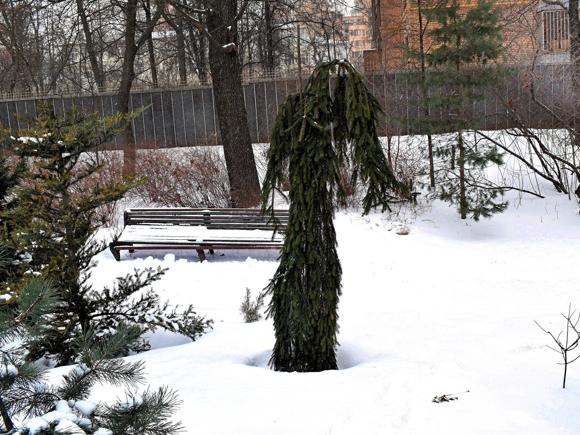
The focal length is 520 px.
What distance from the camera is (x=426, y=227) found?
989cm

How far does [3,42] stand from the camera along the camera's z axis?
995 centimetres

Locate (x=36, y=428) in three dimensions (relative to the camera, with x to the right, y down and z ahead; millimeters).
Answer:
(-807, 672, 1650)

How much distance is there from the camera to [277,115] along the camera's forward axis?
4296 millimetres

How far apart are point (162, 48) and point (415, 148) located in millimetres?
14446

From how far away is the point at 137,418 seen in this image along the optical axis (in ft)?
6.44

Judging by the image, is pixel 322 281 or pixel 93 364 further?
pixel 322 281

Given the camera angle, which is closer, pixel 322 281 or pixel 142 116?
pixel 322 281

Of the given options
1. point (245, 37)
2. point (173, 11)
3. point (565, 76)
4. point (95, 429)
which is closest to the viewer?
point (95, 429)

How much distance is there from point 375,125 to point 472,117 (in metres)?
7.03

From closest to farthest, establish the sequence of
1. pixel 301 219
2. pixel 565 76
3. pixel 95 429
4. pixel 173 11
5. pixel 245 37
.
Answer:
pixel 95 429, pixel 301 219, pixel 565 76, pixel 245 37, pixel 173 11

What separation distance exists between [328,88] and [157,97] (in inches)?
684

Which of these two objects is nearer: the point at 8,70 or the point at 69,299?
the point at 69,299

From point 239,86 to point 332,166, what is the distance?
6.95 m

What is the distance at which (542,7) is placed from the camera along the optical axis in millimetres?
19427

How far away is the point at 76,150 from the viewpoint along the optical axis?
16.0 feet

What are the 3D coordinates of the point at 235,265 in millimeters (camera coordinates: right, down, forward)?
(-882, 763, 8390)

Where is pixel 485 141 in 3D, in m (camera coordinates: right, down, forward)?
(4.33, -1.68, 11.69)

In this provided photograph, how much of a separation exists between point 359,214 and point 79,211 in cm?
621

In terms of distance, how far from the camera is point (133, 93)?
20364 millimetres

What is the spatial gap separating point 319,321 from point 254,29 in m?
19.5

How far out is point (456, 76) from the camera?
979 cm

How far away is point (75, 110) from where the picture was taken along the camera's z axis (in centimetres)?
497
